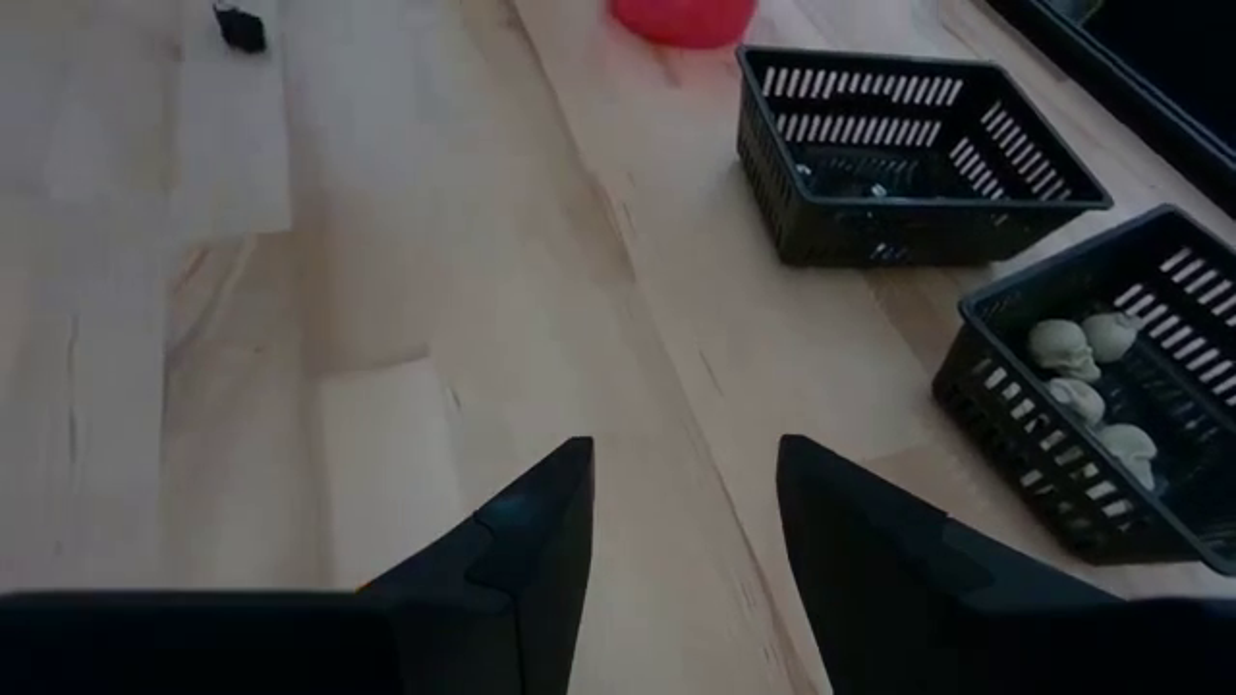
Q1. I need the width of the black basket seen at (912, 166). (in cm) Leave out the unit.
A1. 15.8

Q2. Work out how far the black basket seen at (912, 166) is from the camera's viewpoint. (in cm) Leave out the unit.
A2. 35.4

